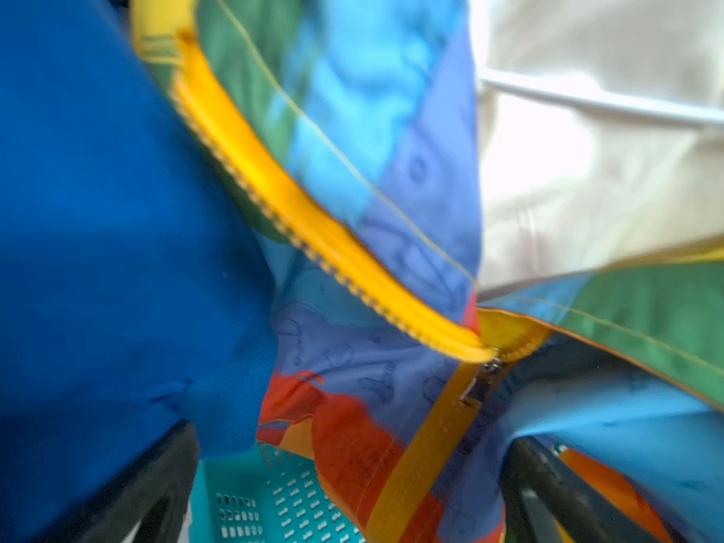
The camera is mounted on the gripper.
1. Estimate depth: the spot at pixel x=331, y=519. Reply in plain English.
The picture puts the spot at pixel x=331, y=519 at a depth of 28.9 cm.
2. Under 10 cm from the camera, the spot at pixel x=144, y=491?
yes
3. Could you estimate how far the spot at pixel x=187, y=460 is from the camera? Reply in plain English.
The depth of the spot at pixel x=187, y=460 is 8.8 cm.
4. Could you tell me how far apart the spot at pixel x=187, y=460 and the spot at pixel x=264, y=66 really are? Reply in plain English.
The estimated distance from the spot at pixel x=264, y=66 to the spot at pixel x=187, y=460 is 10.0 cm.
